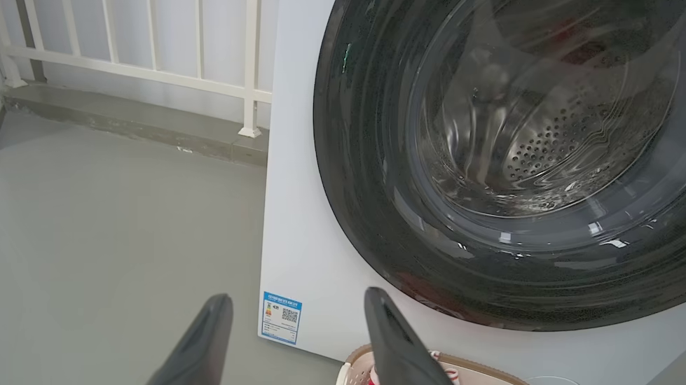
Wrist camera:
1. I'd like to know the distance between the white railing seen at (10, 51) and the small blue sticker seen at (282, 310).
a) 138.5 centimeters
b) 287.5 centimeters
a
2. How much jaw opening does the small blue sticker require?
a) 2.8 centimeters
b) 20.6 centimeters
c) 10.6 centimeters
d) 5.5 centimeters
d
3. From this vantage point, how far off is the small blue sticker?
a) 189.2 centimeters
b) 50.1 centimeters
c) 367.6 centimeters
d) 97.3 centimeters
b
